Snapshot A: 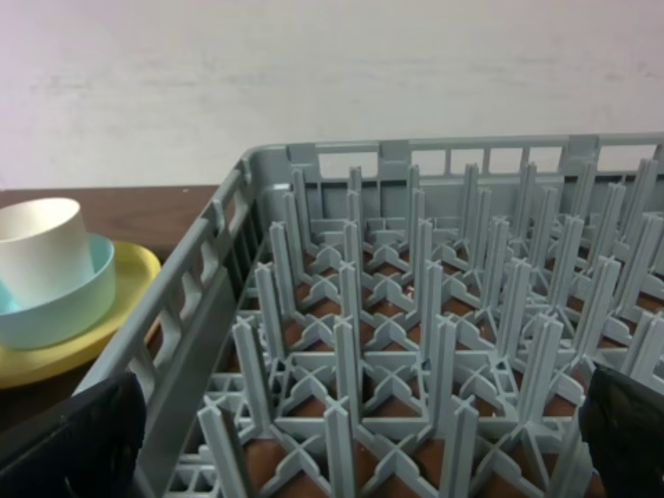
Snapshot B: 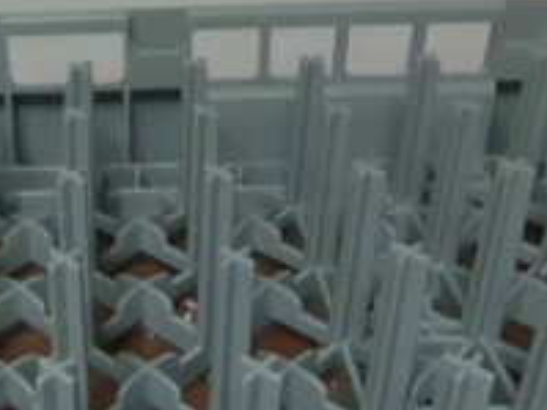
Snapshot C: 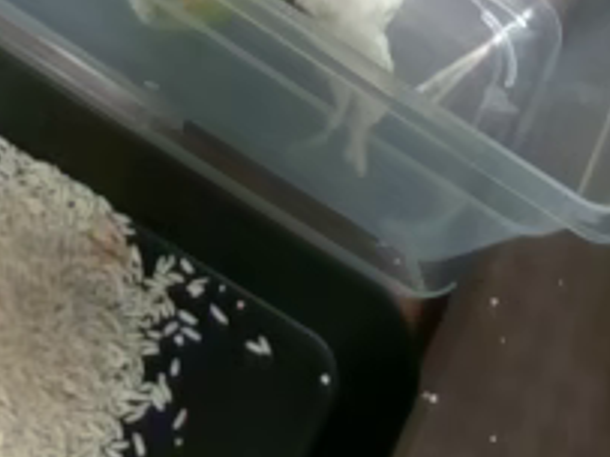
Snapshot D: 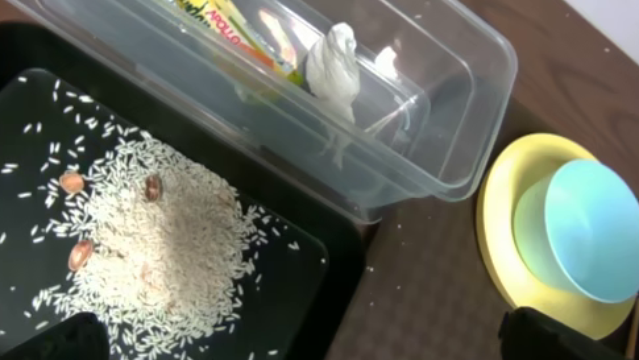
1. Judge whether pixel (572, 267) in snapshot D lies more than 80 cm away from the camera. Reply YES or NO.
NO
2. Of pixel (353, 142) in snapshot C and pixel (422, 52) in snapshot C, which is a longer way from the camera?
Pixel (422, 52) in snapshot C
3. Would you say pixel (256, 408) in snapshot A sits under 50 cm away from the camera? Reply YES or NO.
YES
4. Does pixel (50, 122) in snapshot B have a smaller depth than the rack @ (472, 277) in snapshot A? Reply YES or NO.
NO
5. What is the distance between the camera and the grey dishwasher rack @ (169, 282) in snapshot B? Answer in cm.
Approx. 39.6 cm
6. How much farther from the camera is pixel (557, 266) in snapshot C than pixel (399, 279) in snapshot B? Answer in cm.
7.9 cm
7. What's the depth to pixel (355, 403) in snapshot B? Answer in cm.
Approx. 34.4 cm
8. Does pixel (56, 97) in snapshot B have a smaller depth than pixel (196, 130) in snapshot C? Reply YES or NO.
NO
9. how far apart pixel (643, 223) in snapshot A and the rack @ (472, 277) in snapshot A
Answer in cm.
Approx. 13.6 cm
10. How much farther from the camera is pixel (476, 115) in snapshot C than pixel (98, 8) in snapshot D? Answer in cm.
10.3 cm
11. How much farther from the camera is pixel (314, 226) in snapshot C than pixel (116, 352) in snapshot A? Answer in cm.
11.1 cm
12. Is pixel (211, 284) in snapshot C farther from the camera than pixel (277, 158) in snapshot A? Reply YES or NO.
NO
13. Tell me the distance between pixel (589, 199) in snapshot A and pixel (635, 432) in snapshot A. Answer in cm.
Approx. 42.8 cm
